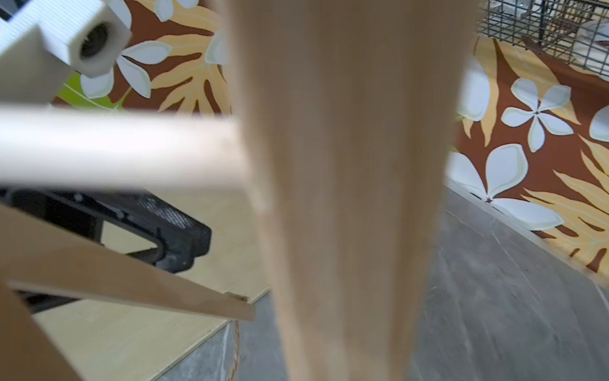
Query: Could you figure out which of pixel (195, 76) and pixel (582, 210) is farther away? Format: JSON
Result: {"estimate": "pixel (195, 76)"}
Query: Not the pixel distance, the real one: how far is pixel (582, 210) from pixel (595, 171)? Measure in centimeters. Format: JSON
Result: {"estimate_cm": 6.1}
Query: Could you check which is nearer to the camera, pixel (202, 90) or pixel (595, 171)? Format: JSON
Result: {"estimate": "pixel (595, 171)"}
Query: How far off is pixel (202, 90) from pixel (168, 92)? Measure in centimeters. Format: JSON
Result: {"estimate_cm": 6.3}
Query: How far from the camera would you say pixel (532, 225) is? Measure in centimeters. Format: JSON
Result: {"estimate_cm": 49.2}
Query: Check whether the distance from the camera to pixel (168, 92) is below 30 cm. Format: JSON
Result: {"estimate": false}
